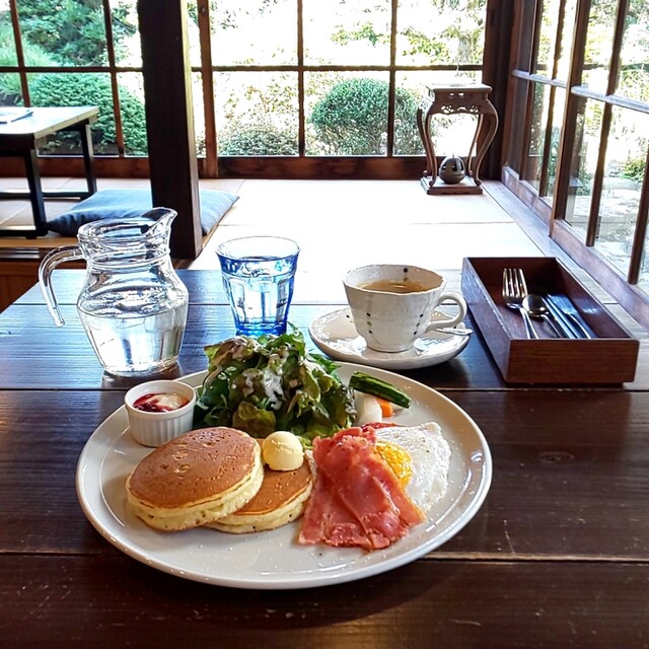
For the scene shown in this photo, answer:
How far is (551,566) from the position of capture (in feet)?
1.90

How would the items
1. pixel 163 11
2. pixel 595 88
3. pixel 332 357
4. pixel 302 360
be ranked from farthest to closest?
1. pixel 595 88
2. pixel 163 11
3. pixel 332 357
4. pixel 302 360

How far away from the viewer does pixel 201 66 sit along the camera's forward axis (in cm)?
451

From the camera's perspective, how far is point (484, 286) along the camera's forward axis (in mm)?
1138

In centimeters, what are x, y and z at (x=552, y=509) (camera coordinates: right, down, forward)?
(21, 17, 65)

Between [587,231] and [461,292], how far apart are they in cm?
191

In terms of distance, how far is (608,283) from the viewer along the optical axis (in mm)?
2617

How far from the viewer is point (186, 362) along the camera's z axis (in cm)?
98

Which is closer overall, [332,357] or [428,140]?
[332,357]

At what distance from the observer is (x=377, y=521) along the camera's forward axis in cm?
60

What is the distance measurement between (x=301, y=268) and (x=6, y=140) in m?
1.43

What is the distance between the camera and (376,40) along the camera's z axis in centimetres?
447

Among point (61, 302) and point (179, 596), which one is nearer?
point (179, 596)

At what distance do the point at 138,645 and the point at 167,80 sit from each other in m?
2.33

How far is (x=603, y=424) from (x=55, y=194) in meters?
3.71

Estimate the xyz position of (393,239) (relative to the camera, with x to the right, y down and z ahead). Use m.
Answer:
(0.32, -0.39, 3.27)

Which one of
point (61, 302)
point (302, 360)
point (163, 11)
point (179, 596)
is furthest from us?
point (163, 11)

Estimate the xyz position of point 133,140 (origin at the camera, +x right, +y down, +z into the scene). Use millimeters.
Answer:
(-1263, -1216, 4637)

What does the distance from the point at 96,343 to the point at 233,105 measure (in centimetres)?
397

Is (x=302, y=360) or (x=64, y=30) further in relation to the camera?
(x=64, y=30)

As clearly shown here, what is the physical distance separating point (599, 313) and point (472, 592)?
0.58 m

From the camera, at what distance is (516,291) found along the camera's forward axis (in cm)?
115

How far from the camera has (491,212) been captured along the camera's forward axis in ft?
12.4
